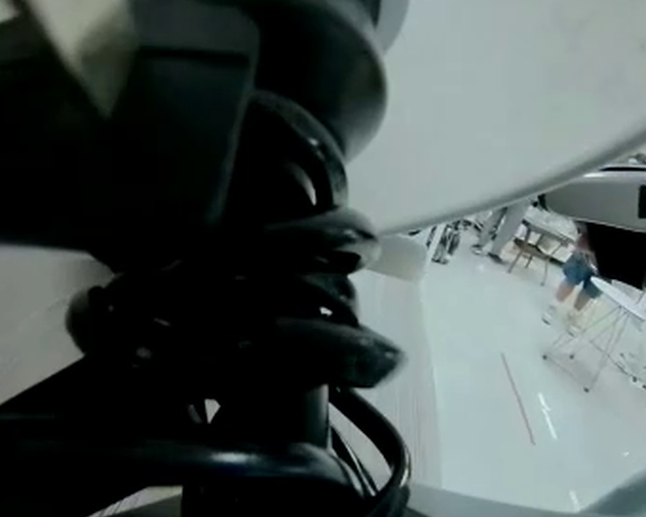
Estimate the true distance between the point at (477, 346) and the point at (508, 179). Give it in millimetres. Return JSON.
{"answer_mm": 2056}
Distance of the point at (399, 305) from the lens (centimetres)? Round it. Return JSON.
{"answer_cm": 61}
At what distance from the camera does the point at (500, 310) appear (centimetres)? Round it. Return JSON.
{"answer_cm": 239}
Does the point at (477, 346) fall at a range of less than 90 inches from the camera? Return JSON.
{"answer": true}
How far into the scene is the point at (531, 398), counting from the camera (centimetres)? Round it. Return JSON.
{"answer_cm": 146}
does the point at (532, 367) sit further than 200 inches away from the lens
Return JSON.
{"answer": false}
